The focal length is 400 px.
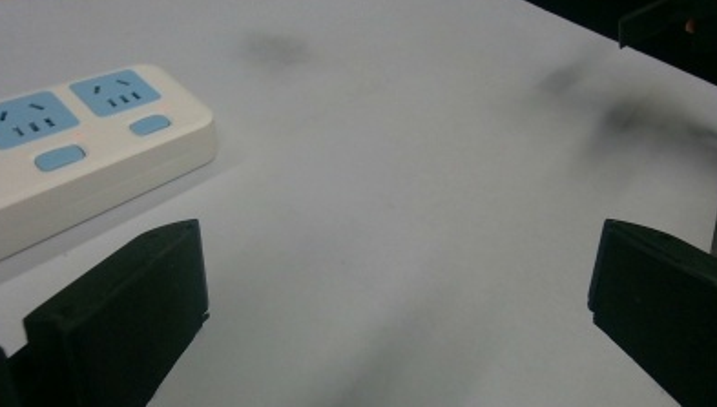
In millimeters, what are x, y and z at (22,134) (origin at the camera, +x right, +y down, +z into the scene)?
(-154, -32, 180)

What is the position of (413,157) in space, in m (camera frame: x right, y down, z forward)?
(0.037, -0.031, 0.269)

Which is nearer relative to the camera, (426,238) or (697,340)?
(697,340)

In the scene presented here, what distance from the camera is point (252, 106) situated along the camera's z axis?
272 mm

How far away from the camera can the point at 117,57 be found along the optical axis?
28.1 cm

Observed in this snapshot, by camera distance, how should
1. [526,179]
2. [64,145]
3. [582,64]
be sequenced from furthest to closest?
[582,64], [526,179], [64,145]

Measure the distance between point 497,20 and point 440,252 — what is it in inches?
14.68

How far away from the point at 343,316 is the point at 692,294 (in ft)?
0.453

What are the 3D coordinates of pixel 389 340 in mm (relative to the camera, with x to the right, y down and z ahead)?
(14, 62, 179)

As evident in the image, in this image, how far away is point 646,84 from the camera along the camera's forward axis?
1.421ft

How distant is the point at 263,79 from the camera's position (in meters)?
0.296

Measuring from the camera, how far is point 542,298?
0.693ft

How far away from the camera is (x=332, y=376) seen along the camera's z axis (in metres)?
0.163

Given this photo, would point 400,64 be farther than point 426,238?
Yes

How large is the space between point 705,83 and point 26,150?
2.124ft

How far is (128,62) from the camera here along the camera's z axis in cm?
27.9

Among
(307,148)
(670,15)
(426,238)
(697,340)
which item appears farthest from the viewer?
(670,15)

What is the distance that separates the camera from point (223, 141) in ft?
0.803

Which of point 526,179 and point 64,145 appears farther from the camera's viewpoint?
point 526,179

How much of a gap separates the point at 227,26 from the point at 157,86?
145mm

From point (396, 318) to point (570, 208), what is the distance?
0.156m

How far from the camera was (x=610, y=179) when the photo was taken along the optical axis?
297 millimetres

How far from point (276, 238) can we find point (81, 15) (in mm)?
260
